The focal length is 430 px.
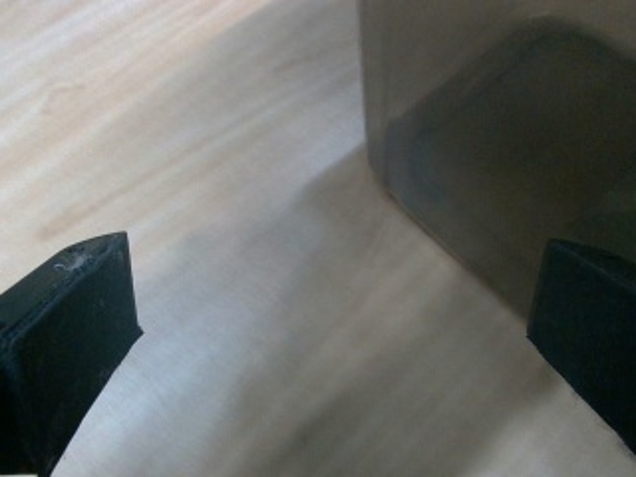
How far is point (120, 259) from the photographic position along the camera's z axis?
0.269ft

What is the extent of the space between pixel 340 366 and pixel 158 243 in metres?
0.08

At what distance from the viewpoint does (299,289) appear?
0.15 metres

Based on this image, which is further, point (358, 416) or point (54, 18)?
point (54, 18)

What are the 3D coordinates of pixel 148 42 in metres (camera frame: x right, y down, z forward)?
(-0.081, -0.093, 0.200)

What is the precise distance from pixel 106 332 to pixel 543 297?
8.5 centimetres

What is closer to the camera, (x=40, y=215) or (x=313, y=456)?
(x=313, y=456)

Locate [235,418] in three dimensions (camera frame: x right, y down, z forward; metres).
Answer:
(-0.025, 0.055, 0.130)

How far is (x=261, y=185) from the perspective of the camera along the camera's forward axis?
165mm

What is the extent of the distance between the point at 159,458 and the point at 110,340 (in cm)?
6.5

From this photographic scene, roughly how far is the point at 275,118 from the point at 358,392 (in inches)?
4.39

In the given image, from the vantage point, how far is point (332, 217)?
15.9 centimetres

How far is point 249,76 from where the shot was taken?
0.621 feet

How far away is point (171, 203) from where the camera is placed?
16.2 centimetres

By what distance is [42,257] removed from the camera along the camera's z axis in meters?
0.15

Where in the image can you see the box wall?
[545, 120]

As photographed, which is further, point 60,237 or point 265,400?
point 60,237

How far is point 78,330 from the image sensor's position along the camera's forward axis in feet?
0.23
